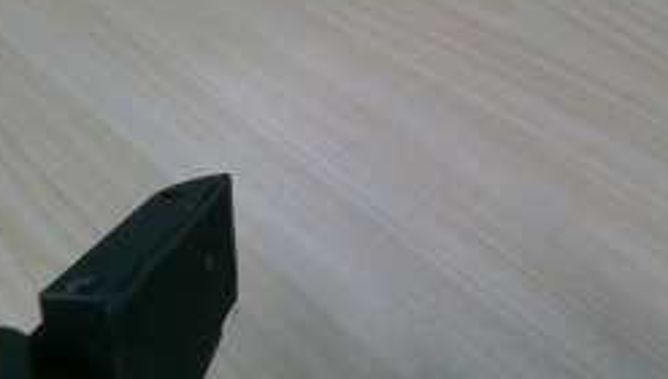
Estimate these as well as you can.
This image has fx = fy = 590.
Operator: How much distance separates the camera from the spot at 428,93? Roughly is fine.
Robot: 19 centimetres.
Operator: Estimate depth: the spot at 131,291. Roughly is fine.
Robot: 7 centimetres.
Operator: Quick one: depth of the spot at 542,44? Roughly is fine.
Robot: 20 centimetres.
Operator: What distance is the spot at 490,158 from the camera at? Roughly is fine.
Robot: 17 centimetres.
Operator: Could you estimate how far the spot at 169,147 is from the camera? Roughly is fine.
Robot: 18 centimetres.
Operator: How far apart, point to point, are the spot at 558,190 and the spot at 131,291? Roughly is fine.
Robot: 13 centimetres.
